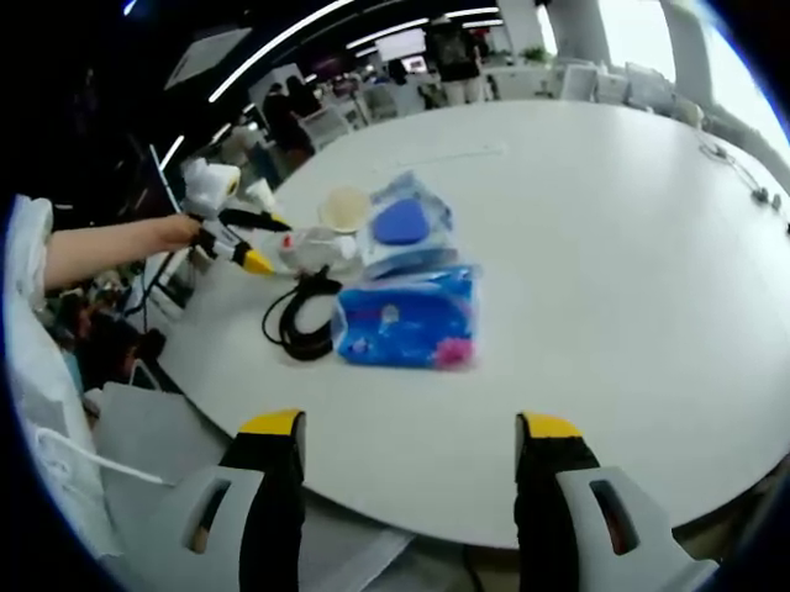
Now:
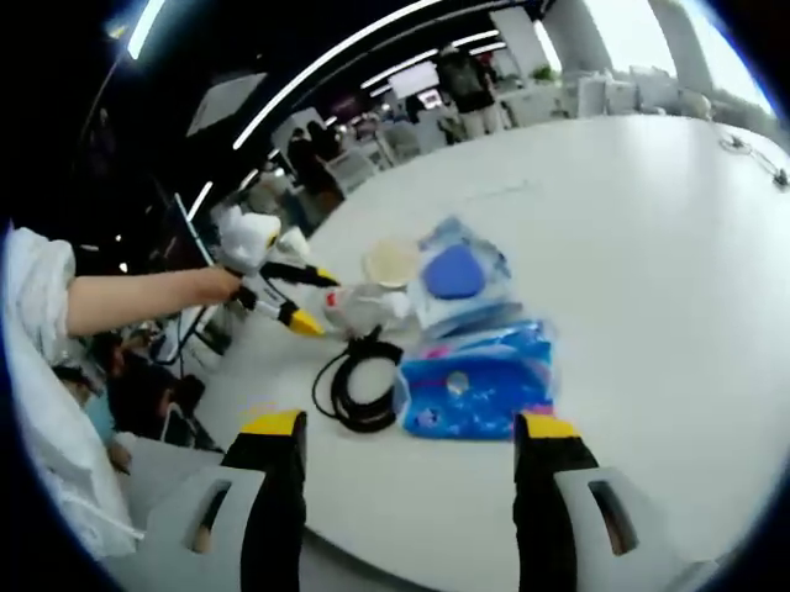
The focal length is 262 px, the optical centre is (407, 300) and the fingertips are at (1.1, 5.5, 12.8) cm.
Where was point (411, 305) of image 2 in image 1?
[358, 248]
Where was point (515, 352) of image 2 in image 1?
[441, 288]
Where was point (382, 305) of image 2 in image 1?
[331, 246]
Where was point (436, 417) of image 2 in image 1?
[368, 345]
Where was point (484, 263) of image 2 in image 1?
[430, 215]
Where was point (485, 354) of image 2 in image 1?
[414, 289]
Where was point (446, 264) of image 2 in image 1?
[394, 215]
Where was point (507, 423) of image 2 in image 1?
[430, 355]
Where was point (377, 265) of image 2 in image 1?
[331, 214]
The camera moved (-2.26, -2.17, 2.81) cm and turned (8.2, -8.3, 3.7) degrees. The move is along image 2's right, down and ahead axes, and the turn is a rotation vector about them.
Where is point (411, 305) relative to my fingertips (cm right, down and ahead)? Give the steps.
Same point in image 1: (358, 248)
Lens distortion: too large to triangulate
Depth: about 33.3 cm
Right of the camera = (x - centre x) * depth / focal length = (411 - 407) * 33.3 / 262 = 0.5 cm
Down from the camera = (y - centre y) * depth / focal length = (305 - 300) * 33.3 / 262 = 0.6 cm
From the fingertips = (right, down, depth) - fingertips = (0.5, 0.6, 33.3) - (1.1, 5.5, 12.8) = (-0.6, -4.9, 20.5) cm
Between the fingers? no
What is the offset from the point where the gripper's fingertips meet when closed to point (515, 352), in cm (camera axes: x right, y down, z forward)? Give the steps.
Same point in image 1: (441, 288)
Lens distortion: too large to triangulate
Depth: about 19.2 cm
Right of the camera: about 8.5 cm
Down from the camera: about 4.1 cm
From the fingertips = (right, down, depth) - fingertips = (8.5, 4.1, 19.2) - (1.1, 5.5, 12.8) = (7.4, -1.4, 6.4) cm
Between the fingers? no
